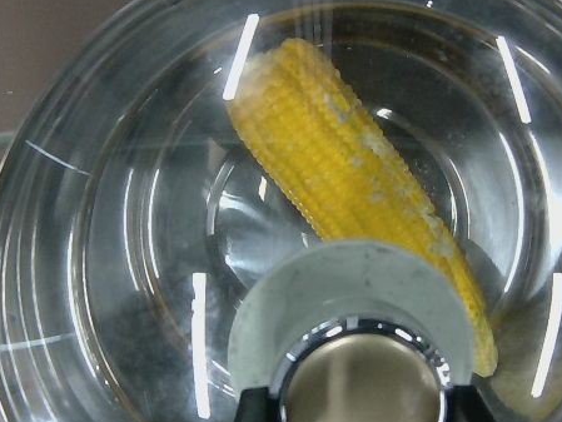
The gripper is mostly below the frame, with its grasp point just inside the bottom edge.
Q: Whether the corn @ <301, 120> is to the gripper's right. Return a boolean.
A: False
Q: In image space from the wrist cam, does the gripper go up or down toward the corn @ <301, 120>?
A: up
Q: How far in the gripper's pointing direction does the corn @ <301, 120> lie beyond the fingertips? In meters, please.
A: 0.080
